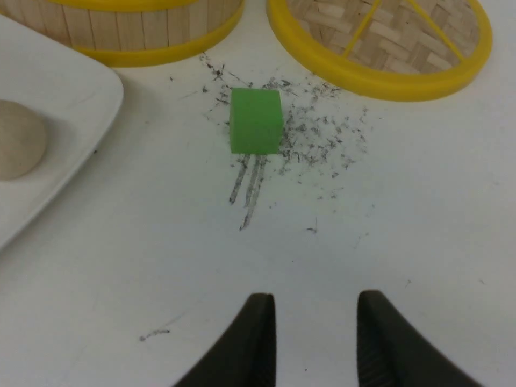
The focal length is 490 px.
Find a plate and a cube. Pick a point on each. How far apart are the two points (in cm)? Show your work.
Plate: at (4, 63), depth ≈ 36.3 cm
Cube: at (255, 104), depth ≈ 34.4 cm
Gap in the image plane ≈ 19.0 cm
Depth gap = 36.3 - 34.4 = 1.9 cm
Straight-line distance = √(gap in the image plane² + depth gap²) = √(19.0² + 1.9²) = 19.1 cm
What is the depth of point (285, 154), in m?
0.367
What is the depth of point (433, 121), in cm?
41.5
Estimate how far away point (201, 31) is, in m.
0.395
